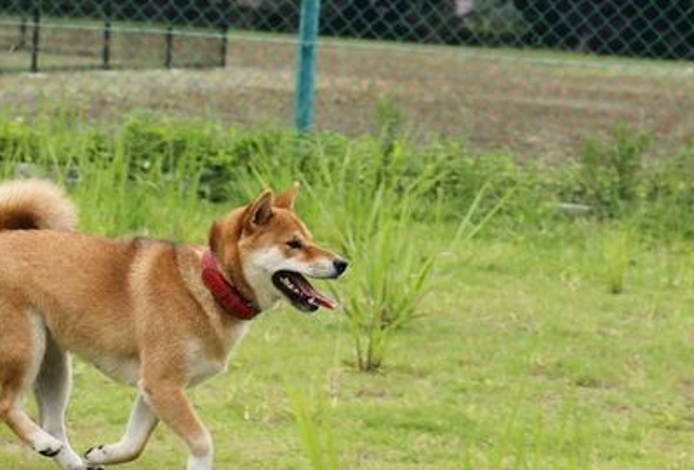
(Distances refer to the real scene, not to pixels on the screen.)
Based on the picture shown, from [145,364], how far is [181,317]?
0.16 meters

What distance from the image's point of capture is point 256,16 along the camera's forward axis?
13545 millimetres

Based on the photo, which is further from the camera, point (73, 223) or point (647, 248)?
point (647, 248)

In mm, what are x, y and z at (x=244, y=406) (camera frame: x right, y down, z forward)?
(-334, 557, 6316)

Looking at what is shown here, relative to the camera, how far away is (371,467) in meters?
5.61

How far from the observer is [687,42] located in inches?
514

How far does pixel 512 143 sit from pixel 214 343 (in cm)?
912

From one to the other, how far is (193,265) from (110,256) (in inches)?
10.1

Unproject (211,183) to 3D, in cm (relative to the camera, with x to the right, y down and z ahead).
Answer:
(-74, -28, 1056)

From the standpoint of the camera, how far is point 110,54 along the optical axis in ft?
71.4

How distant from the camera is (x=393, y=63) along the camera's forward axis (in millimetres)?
21739

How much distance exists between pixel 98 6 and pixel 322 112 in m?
2.41

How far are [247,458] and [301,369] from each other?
131cm

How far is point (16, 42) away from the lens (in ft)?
62.6

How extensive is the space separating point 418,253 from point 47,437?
3.26m

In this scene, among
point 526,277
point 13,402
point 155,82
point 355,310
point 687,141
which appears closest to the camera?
point 13,402

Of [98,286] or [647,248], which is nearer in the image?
[98,286]

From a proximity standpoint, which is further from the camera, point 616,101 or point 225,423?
point 616,101

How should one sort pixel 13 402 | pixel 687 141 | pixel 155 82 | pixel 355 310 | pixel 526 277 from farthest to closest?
pixel 155 82, pixel 687 141, pixel 526 277, pixel 355 310, pixel 13 402

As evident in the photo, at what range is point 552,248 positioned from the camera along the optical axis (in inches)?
392

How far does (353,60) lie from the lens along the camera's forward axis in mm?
26172

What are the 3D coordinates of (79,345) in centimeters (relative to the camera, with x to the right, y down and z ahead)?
(-75, 31, 541)

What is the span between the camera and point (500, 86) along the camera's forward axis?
20.6m
